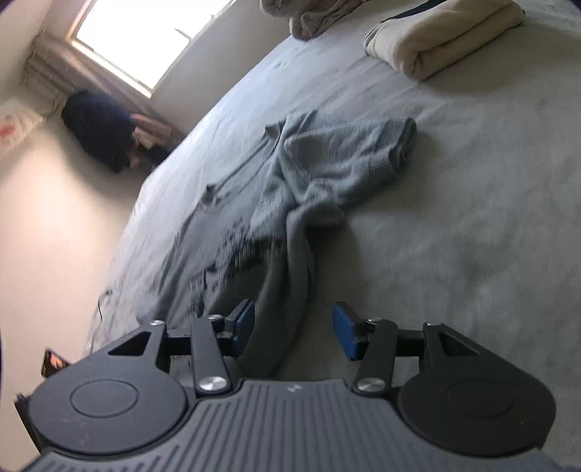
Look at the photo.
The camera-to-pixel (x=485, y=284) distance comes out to 4.4 inches.
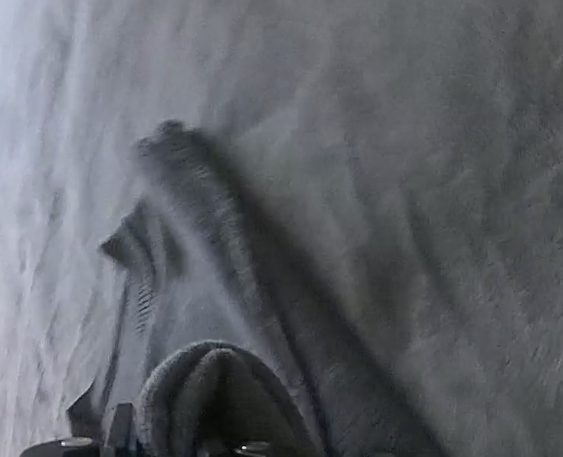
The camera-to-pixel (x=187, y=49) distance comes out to 9.6 inches.
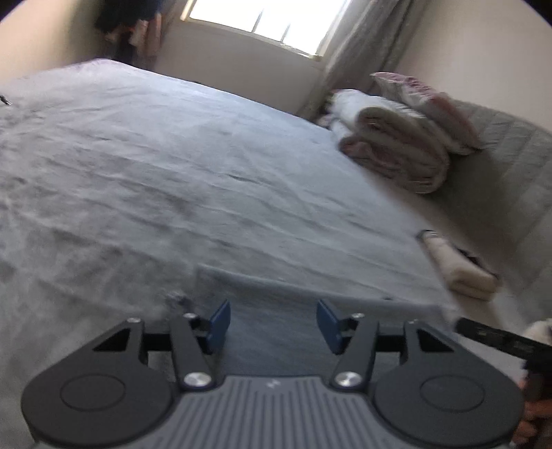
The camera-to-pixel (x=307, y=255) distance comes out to 12.2 inches.
